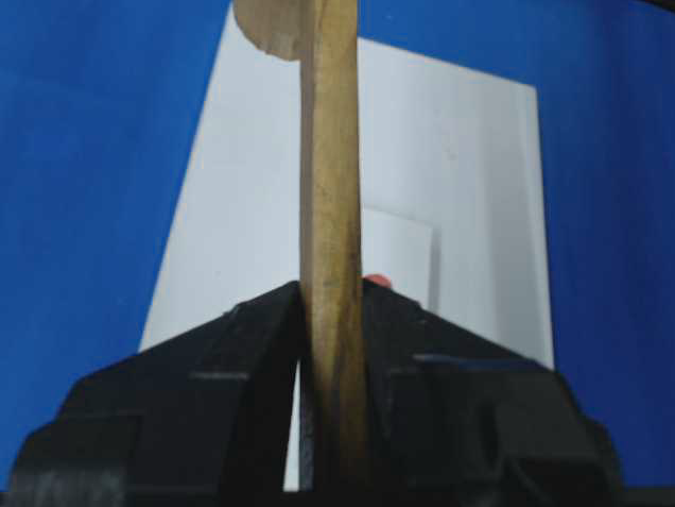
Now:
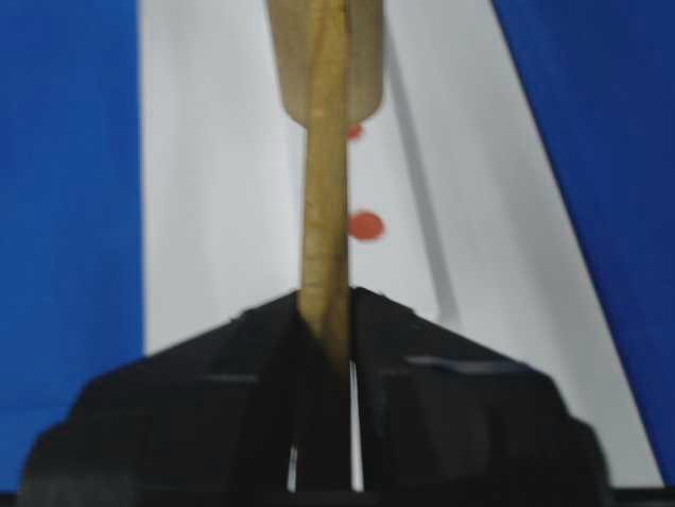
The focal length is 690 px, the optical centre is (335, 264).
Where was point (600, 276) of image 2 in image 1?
out of view
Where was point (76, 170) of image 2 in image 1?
[45, 322]
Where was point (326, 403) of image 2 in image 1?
moved
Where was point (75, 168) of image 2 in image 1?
[45, 319]
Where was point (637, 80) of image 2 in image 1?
[659, 373]
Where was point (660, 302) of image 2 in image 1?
out of view
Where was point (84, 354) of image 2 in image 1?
out of view
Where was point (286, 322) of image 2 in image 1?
on the gripper
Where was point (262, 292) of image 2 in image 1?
out of view
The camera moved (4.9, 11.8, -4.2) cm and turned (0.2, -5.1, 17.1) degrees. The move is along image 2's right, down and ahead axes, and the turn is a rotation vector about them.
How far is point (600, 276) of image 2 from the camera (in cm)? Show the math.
In image 1: out of view, so can't triangulate
Depth by eye ≈ 36.2 cm
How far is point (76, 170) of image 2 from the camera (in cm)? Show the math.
In image 1: (45, 322)
Lens distortion: small
With the camera's turn undone = (45, 322) rotated by (-0.2, 5.1, -17.1) degrees = (143, 394)
Shift in y = 394 − 170 = 224 px
Pixels from centre = 394 − 264 = 130 px
Depth = (focal length × move down − pixels from centre × move ahead) ÷ shift = (690 × 11.8 − 130 × (-4.2)) ÷ 224 = (8142 − (-546)) ÷ 224 = 8688 ÷ 224 = 38.8 cm
